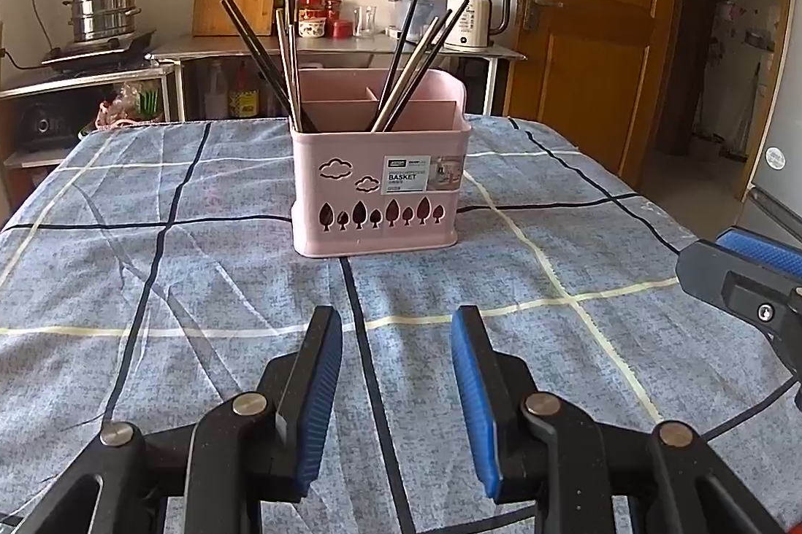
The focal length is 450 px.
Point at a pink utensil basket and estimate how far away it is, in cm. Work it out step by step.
Location: (370, 194)
Opposite edges: (293, 163), (464, 163)
Span in the image = 464 - 293 = 171 px
Real span ~ 13.9 cm
Distance = focal length * real span / span in the image = 450 * 13.9 / 171 = 36.6 cm
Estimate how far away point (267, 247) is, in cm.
37.6
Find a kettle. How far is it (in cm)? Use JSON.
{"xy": [472, 33], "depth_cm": 134.0}
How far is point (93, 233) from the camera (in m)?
0.36
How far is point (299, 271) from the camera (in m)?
0.35
